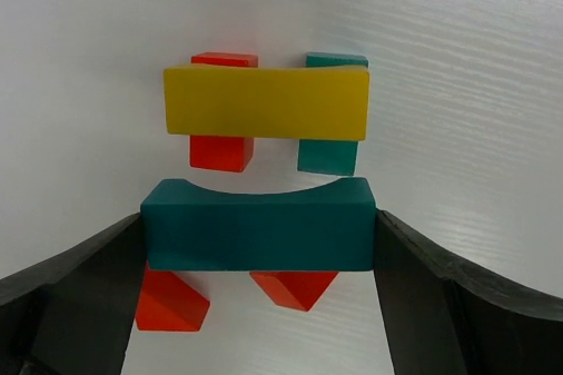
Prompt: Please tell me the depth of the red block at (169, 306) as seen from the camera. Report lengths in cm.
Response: 22.9 cm

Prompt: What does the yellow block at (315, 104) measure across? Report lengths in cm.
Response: 2.5 cm

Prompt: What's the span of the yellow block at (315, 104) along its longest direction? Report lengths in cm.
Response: 7.4 cm

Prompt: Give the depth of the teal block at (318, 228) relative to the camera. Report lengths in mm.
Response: 143 mm

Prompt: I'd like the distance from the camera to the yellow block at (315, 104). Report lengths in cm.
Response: 15.9 cm

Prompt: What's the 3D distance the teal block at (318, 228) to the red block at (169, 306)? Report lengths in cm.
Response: 12.3 cm

